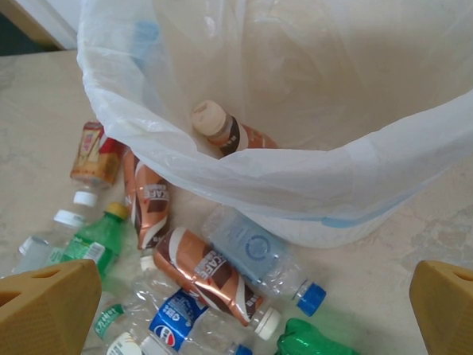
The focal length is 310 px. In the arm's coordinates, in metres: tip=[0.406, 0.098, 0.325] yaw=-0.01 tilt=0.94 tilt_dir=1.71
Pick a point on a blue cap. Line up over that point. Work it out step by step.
Blue cap: pixel (312, 299)
Going straight down, the gripper lands at: (308, 304)
Gap right in the picture ≈ 0.004 m
Gap up in the picture ≈ 0.005 m
Picture right, in the arm's axes = (cos(yaw), sin(yaw)) = (cos(-0.01), sin(-0.01)) = (1.000, -0.010)
Picture up, in the arm's axes = (-sin(yaw), cos(yaw)) = (0.010, 1.000)
Move = gap right × picture right + gap up × picture up = 0.004 × (1.000, -0.010) + 0.005 × (0.010, 1.000) = (0.004, 0.005) m
New position = tip + move = (0.406, 0.098) + (0.004, 0.005) = (0.410, 0.103) m
Distance to move = √(0.004² + 0.005²) = 0.006 m
Lined up to begin with (within 0.02 m)? 0.006 < 0.02, so yes
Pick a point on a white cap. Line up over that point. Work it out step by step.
White cap: pixel (207, 116)
Going straight down, the gripper lands at: (308, 304)
Gap right in the picture ≈ -0.078 m
Gap up in the picture ≈ 0.163 m
Picture right, in the arm's axes = (cos(yaw), sin(yaw)) = (cos(-0.01), sin(-0.01)) = (1.000, -0.010)
Picture up, in the arm's axes = (-sin(yaw), cos(yaw)) = (0.010, 1.000)
Move = gap right × picture right + gap up × picture up = -0.078 × (1.000, -0.010) + 0.163 × (0.010, 1.000) = (-0.076, 0.164) m
New position = tip + move = (0.406, 0.098) + (-0.076, 0.164) = (0.330, 0.262) m
Distance to move = √((-0.076)² + 0.164²) = 0.181 m
Lined up to begin with (within 0.02 m)? 0.181 ≥ 0.02, so no
